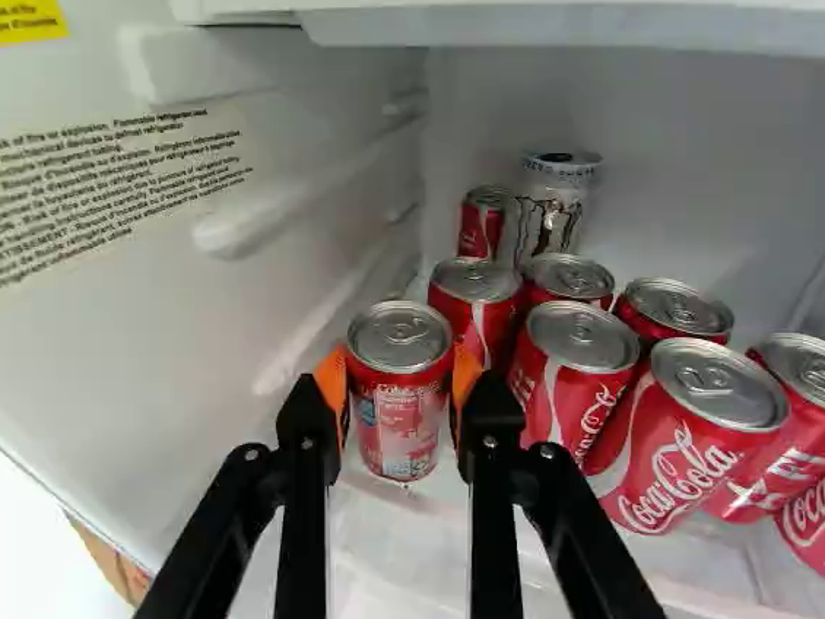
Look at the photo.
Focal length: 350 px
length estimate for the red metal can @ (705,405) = 107 mm
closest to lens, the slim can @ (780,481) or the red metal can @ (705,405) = the red metal can
